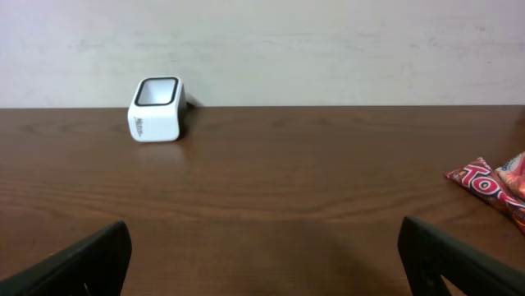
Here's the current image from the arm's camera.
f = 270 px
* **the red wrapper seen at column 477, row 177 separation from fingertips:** 14.9 inches
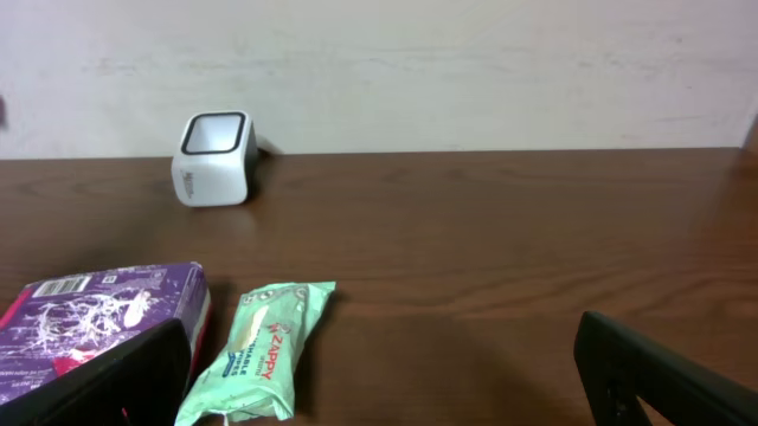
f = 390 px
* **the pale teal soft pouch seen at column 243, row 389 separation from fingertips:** 6.5 inches
